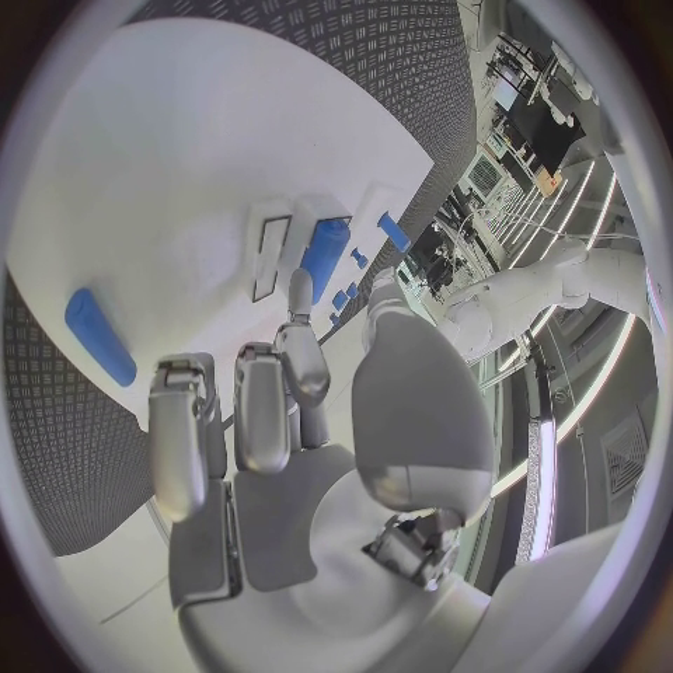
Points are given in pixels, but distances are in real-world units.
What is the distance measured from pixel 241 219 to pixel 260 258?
0.021 metres

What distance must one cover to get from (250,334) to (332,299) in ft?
0.513

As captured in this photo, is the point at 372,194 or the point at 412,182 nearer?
the point at 372,194

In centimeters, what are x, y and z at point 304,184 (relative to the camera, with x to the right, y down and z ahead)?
(-1.5, -7.4, 10.1)

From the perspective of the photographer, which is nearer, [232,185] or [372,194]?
[232,185]

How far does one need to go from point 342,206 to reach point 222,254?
0.089 metres

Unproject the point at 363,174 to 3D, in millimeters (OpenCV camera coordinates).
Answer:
(28, -106, 133)

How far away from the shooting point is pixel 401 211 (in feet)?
0.827

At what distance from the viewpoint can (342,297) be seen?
29.3 cm

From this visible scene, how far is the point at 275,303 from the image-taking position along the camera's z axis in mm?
175

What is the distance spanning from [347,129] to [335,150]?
0.043ft

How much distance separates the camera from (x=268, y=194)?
0.088m

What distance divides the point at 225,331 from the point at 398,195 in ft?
0.765

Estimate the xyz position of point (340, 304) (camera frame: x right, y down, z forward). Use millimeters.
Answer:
(16, -39, 296)

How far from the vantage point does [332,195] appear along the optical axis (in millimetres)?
126

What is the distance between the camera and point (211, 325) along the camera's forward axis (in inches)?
4.84

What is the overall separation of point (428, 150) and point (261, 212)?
0.234m

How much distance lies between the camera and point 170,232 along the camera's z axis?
0.195ft

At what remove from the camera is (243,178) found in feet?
0.233

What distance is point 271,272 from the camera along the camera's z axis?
0.393 feet

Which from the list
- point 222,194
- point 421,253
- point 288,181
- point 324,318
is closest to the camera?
point 222,194

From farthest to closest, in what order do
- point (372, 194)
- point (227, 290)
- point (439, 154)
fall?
point (439, 154) → point (372, 194) → point (227, 290)

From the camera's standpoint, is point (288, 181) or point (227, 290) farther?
point (227, 290)
